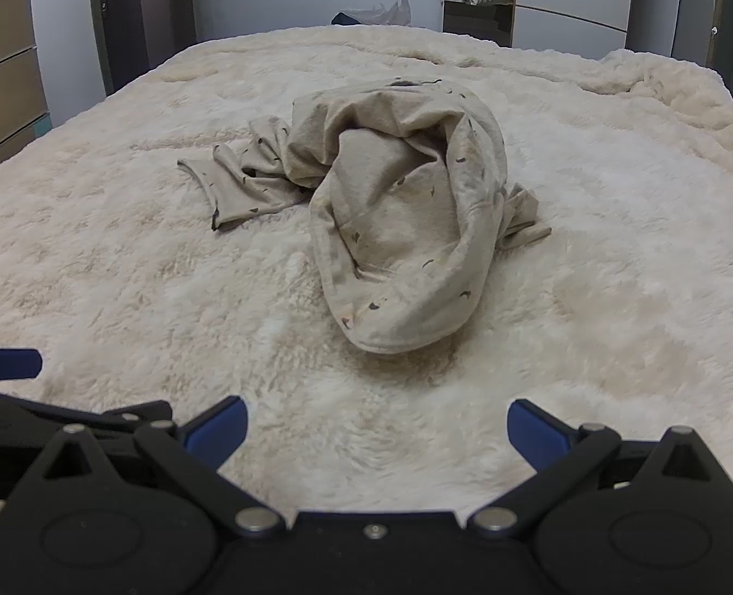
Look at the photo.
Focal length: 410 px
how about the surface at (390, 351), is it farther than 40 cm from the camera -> No.
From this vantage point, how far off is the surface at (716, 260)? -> I'd say 10.1 in.
